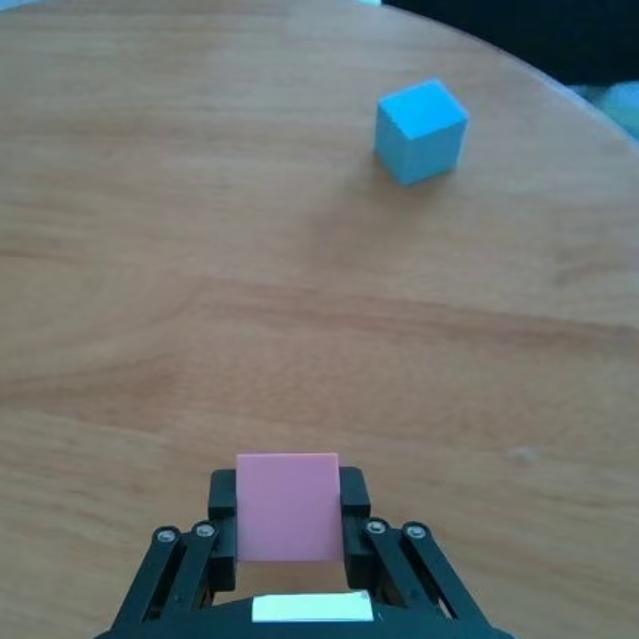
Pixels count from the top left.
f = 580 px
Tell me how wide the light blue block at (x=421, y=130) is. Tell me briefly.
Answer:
About 5 centimetres.
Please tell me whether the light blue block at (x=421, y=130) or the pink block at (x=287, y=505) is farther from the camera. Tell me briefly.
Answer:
The light blue block, it's more distant.
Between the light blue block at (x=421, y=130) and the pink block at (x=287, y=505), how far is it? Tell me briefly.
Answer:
18 centimetres
